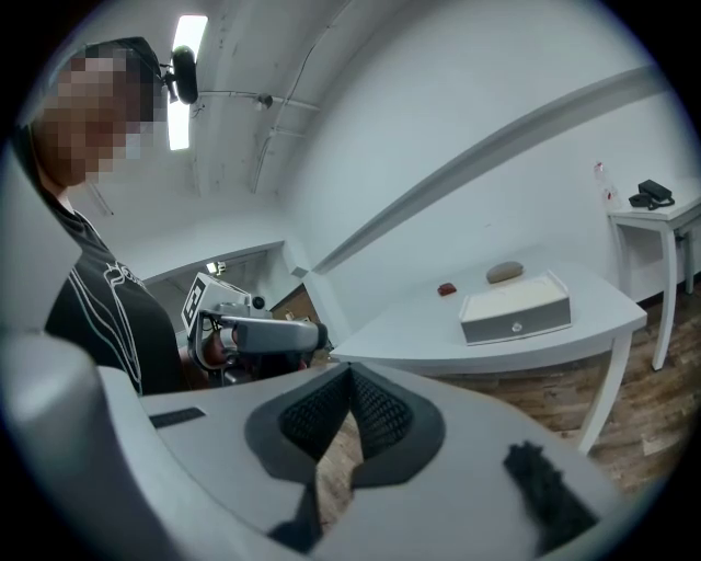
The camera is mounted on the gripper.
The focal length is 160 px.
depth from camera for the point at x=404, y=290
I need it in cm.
Its depth is about 160.5 cm.
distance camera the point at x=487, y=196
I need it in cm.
Approximately 86.8 cm.
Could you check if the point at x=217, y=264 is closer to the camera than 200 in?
yes
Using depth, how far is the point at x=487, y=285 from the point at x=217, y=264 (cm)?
Roughly 464.3 cm in a straight line.
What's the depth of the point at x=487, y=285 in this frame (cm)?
Its depth is about 60.9 cm.
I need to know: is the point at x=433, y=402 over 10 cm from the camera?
no
